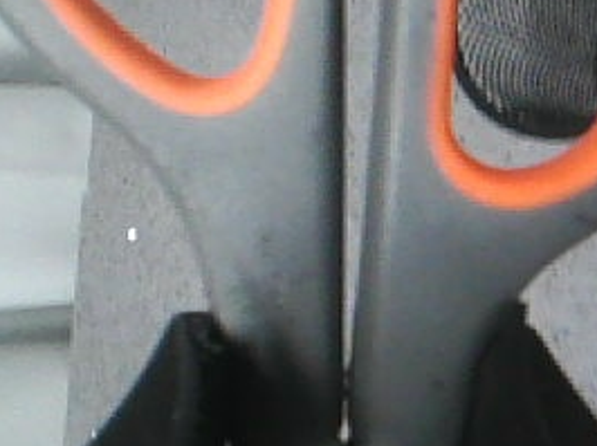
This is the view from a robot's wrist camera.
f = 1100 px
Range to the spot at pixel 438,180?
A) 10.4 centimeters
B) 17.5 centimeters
A)
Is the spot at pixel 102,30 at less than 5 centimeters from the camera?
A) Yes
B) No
B)
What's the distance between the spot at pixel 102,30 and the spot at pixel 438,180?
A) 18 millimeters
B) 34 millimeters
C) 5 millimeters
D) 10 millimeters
B)
